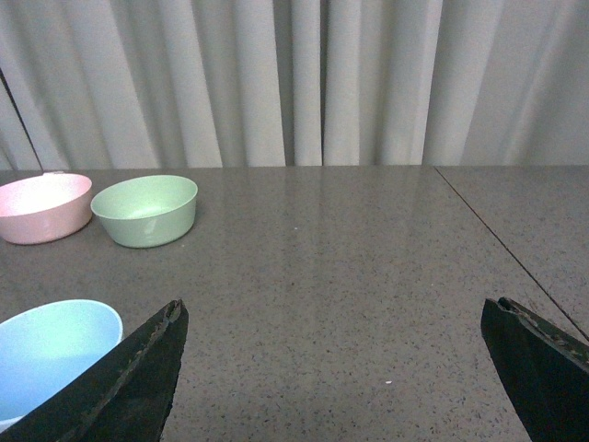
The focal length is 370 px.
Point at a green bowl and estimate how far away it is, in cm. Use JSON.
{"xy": [156, 220], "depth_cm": 38.1}
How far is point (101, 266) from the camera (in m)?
0.38
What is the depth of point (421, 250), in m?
0.40
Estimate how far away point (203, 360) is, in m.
0.27
